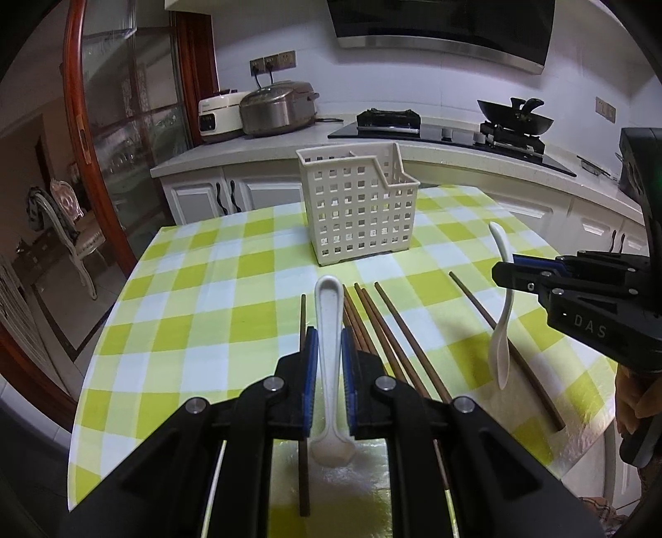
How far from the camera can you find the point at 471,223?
17.05 inches

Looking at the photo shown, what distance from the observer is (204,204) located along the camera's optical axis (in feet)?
2.93

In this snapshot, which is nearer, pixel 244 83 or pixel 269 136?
pixel 269 136

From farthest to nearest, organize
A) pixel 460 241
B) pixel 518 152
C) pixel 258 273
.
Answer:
1. pixel 518 152
2. pixel 460 241
3. pixel 258 273

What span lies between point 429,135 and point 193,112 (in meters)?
1.24

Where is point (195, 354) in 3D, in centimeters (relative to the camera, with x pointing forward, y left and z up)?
(25.3, 15.3, -9.3)

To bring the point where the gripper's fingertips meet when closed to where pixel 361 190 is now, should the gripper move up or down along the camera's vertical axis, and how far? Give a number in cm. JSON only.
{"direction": "up", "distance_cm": 13.5}

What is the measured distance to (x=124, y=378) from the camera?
8.58 inches

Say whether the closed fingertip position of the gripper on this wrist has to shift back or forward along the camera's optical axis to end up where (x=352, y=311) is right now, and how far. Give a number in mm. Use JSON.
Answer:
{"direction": "forward", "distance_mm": 157}

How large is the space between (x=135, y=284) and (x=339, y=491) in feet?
1.46

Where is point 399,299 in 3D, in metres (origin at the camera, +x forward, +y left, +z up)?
(0.299, -0.083, -0.033)

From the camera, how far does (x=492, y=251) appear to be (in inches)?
14.19

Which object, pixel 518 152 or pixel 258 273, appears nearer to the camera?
pixel 258 273

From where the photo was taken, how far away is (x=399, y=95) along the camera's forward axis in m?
0.93

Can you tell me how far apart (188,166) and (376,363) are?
964mm

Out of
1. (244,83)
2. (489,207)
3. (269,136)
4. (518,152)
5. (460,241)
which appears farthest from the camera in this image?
(244,83)

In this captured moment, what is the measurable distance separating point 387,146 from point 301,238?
20.3 cm

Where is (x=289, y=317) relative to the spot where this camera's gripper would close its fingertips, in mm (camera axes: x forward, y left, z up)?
(161, 48, -17)

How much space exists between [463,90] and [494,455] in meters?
1.28

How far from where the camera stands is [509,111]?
0.54m

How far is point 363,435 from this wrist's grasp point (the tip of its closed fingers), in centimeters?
6.9

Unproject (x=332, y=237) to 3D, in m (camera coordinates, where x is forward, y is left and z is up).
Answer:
(0.331, -0.002, 0.045)

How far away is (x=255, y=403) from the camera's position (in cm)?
6.6

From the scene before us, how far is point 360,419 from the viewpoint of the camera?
0.213 feet

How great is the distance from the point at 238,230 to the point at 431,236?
35.4 cm

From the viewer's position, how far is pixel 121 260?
0.87 metres

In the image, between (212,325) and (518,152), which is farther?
(518,152)
